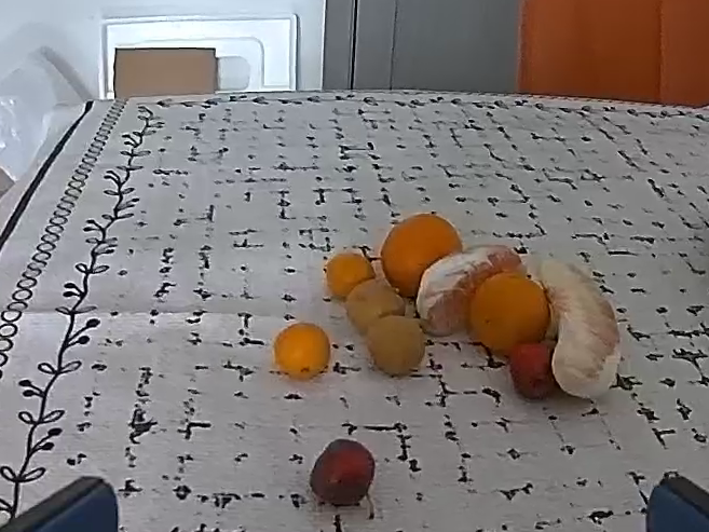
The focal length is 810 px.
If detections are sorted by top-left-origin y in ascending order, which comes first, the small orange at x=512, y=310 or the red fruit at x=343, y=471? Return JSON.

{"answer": "the small orange"}

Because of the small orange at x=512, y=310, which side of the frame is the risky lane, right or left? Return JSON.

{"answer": "right"}

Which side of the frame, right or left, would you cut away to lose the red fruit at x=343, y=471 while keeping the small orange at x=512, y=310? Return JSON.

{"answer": "left"}

